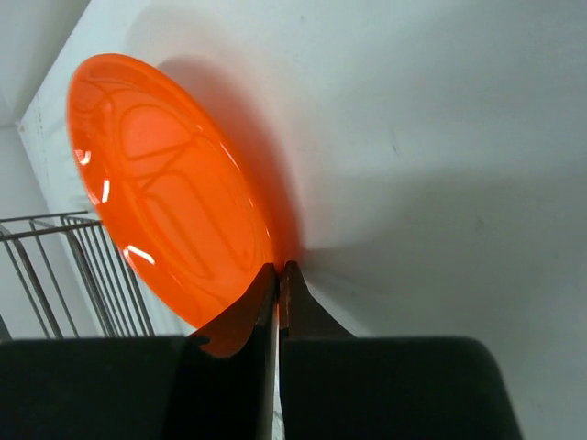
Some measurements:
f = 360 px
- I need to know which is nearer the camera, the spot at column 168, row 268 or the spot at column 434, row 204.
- Going with the spot at column 434, row 204.
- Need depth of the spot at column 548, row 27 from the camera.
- 3 in, roughly.
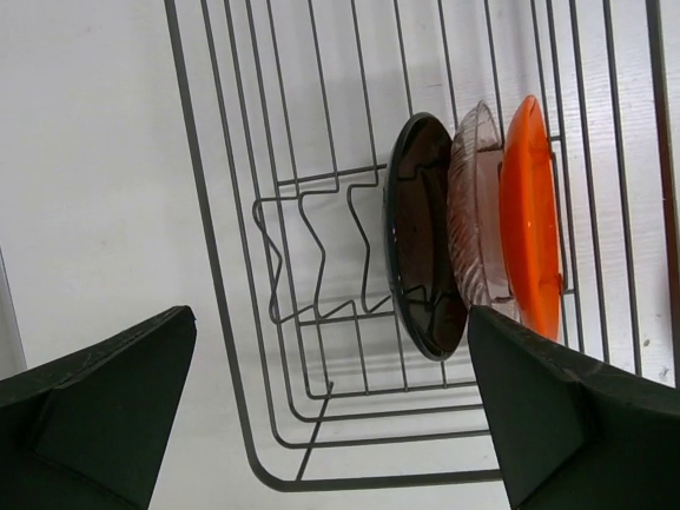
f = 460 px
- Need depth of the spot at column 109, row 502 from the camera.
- 4 in, roughly.
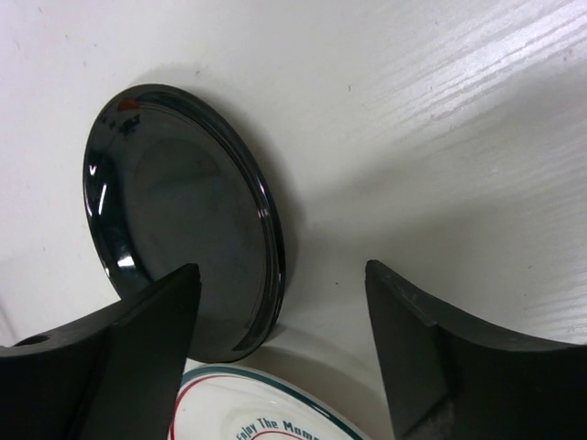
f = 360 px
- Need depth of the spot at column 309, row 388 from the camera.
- 7 in, roughly.
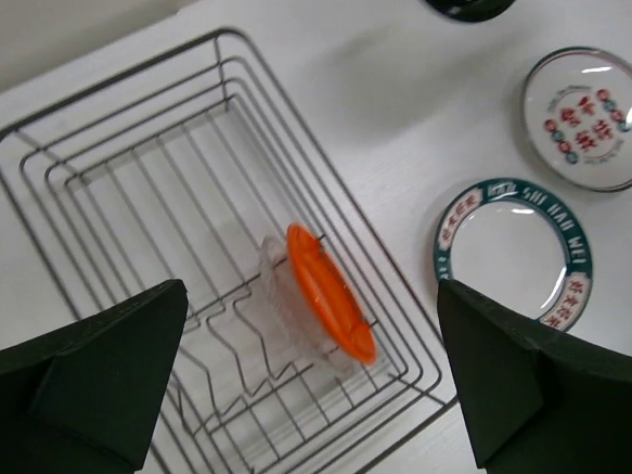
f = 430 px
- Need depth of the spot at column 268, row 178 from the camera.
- 19 in, roughly.
